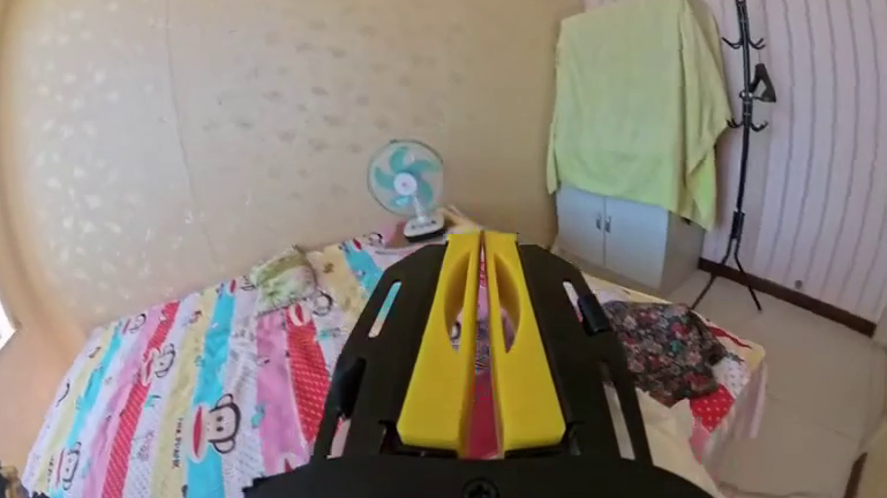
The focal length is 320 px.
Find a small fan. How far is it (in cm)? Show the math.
Position in the image: (405, 183)
Opposite edges: (368, 187), (442, 187)
Size in the image = 442 - 368 = 74 px
Physical size ≈ 29.8 cm
Distance from the camera = focal length · physical size / size in the image = 320 · 29.8 / 74 = 128.9 cm
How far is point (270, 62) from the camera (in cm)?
100.5
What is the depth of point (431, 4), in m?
1.282
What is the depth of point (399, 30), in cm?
124.6
